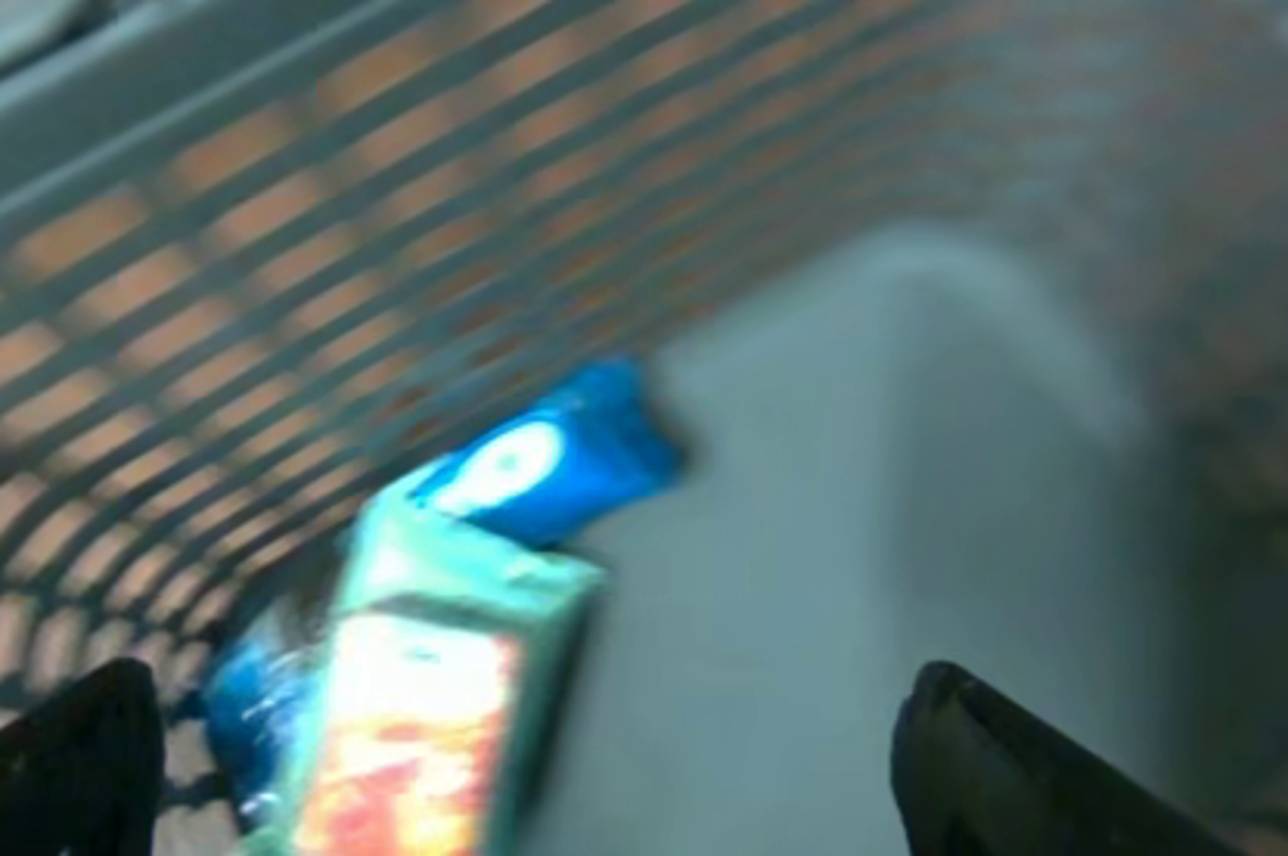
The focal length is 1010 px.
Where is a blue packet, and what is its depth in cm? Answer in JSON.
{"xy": [581, 454], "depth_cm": 35.2}
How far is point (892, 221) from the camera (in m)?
0.403
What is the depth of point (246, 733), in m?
0.347
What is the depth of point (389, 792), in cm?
31.7
